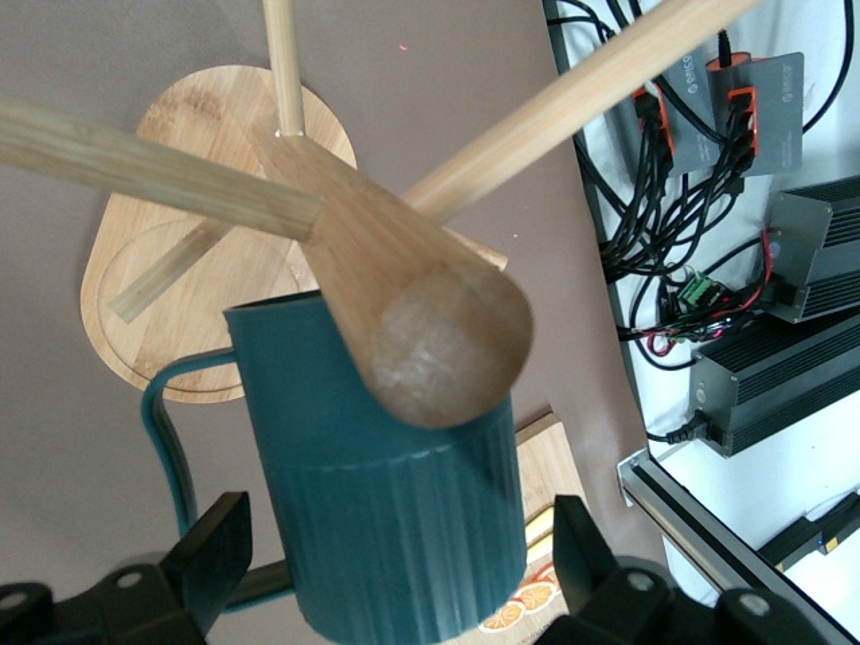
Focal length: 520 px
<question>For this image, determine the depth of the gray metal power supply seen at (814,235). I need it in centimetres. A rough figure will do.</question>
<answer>47 cm</answer>
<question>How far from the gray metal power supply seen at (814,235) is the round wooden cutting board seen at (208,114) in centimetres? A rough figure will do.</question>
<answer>51 cm</answer>
